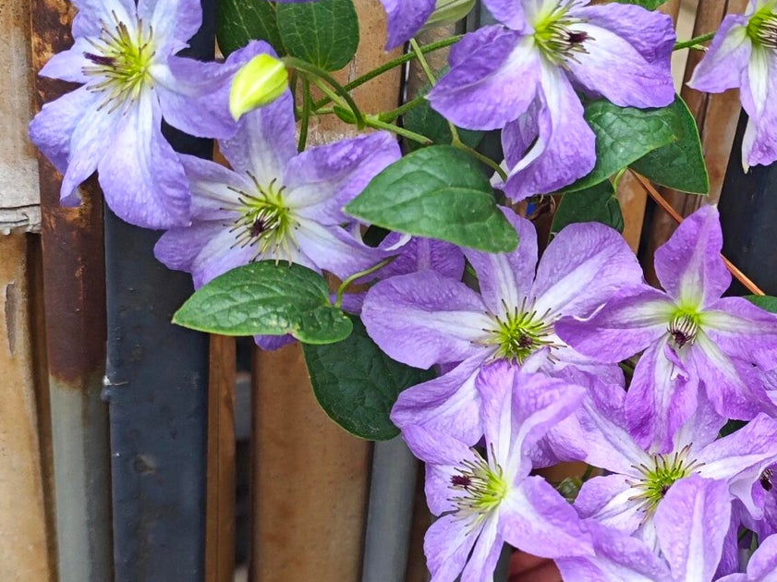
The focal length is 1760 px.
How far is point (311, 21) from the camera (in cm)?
50.1
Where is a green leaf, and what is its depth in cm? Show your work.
Pixel: (266, 305)
Endpoints: (186, 299), (349, 315)
Apparent span = √((349 − 186)² + (315 − 299)²) = 164 px
Real span ≈ 4.7 cm
Depth = focal length × real span / apparent span = 1760 × 4.7 / 164 = 50.4 cm
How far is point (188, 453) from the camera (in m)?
0.596
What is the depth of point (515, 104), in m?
0.483
